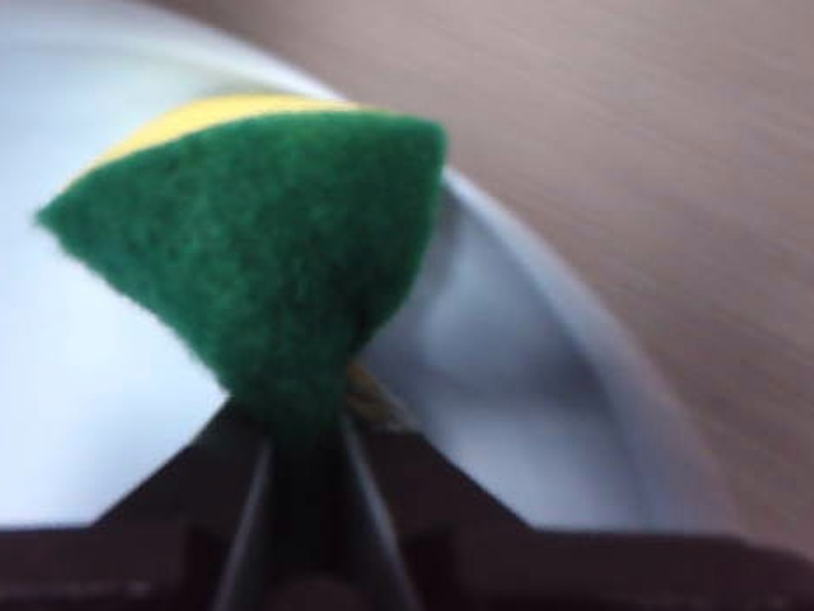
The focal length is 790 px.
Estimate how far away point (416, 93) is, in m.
0.29
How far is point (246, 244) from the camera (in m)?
0.10
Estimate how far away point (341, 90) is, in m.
0.28
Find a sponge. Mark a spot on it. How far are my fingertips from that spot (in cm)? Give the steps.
Where the fingertips would meet: at (304, 375), depth ≈ 13.4 cm
Sponge: at (262, 220), depth ≈ 10.6 cm
Forward = object depth - fingertip depth = 10.6 - 13.4 = -2.8 cm
Right of the fingertips ≈ -0.6 cm
Down from the fingertips ≈ -2.6 cm
Straight-line distance = sqrt(forward^2 + right^2 + down^2) = sqrt((-2.8)^2 + (-0.6)^2 + (-2.6)^2) = 3.9 cm
